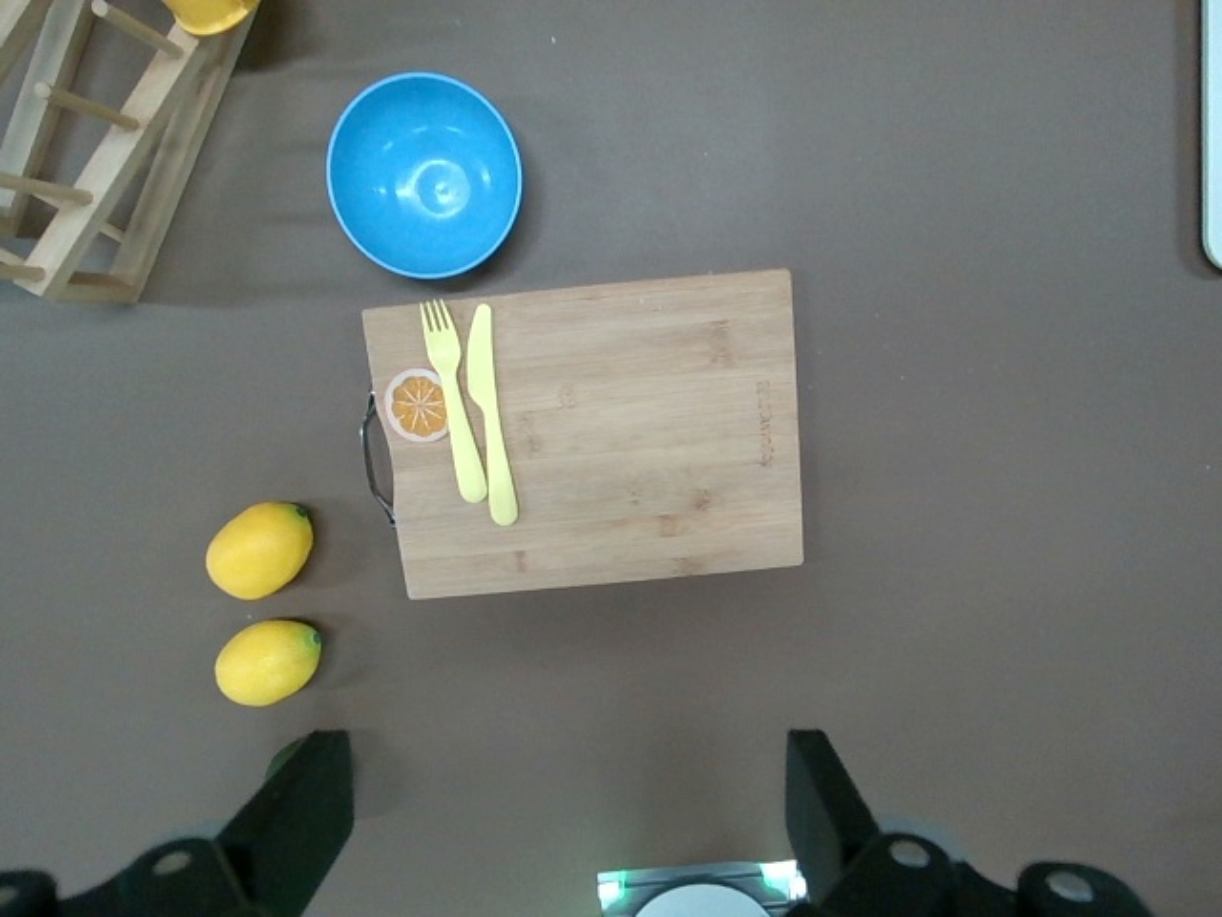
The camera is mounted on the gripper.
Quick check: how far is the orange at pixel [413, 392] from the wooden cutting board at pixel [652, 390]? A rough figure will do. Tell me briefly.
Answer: ~19cm
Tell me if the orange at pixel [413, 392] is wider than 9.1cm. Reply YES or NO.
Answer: NO.
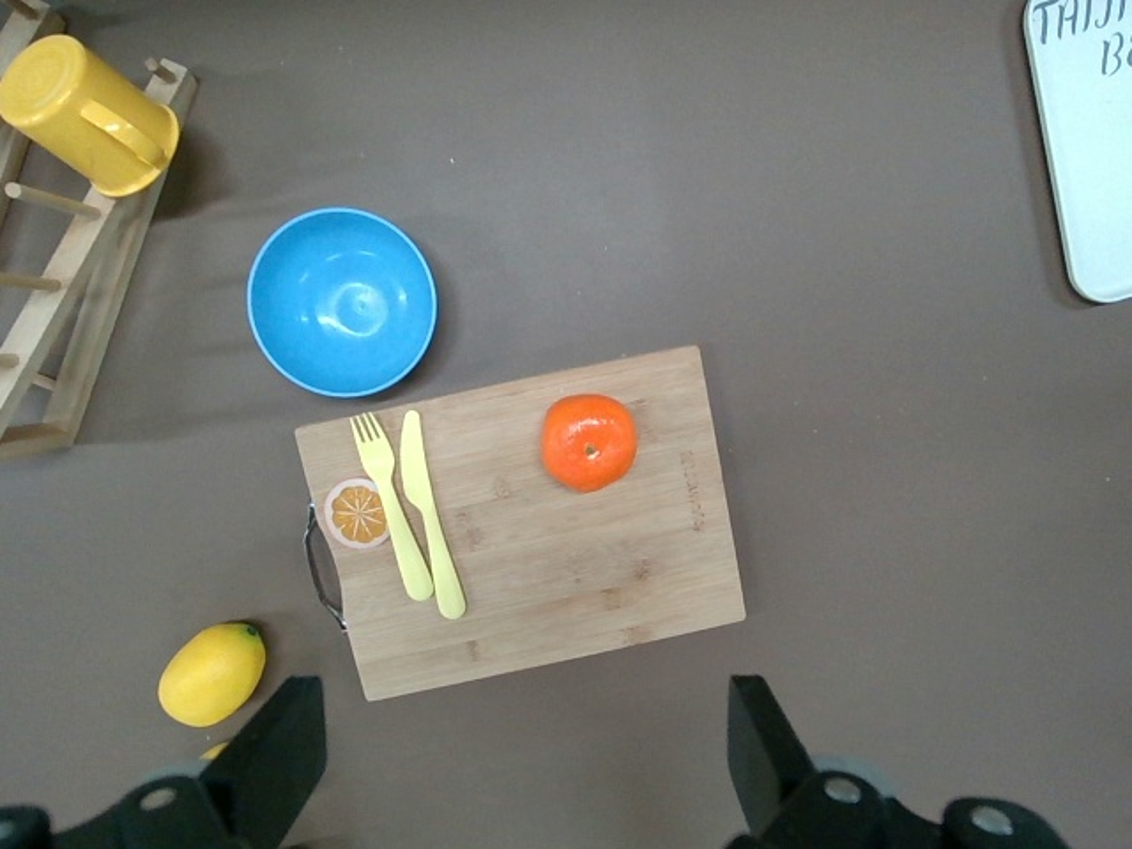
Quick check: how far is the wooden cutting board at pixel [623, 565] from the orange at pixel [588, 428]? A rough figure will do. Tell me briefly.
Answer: ~14cm
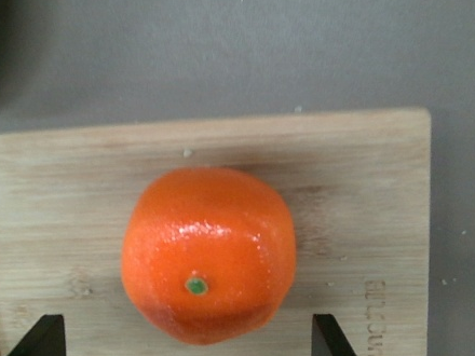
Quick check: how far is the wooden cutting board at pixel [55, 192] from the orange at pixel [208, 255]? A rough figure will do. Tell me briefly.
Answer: ~10cm
